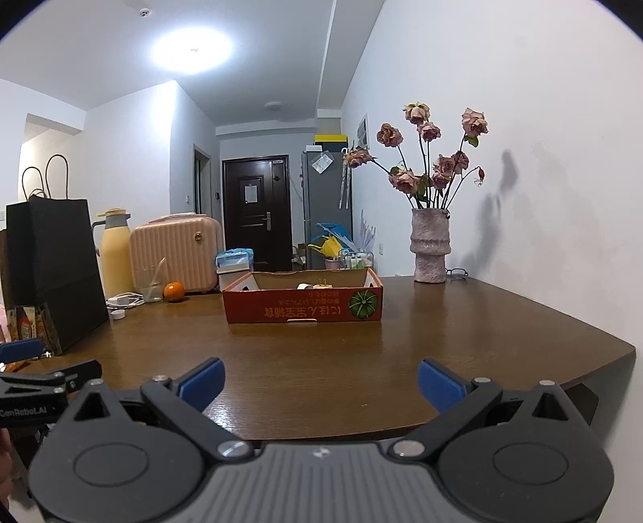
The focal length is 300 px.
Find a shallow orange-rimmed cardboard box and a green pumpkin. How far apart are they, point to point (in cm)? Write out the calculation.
Shallow orange-rimmed cardboard box: at (260, 297), depth ≈ 59.0 cm
Green pumpkin: at (362, 304), depth ≈ 58.7 cm
Difference in the image plane ≈ 20.4 cm
Depth difference = 59.0 − 58.7 = 0.3 cm
Distance = √(difference in the image plane² + depth difference²) = √(20.4² + 0.3²) = 20.4 cm
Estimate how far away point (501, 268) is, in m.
0.821
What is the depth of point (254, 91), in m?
3.160
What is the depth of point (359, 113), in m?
2.561
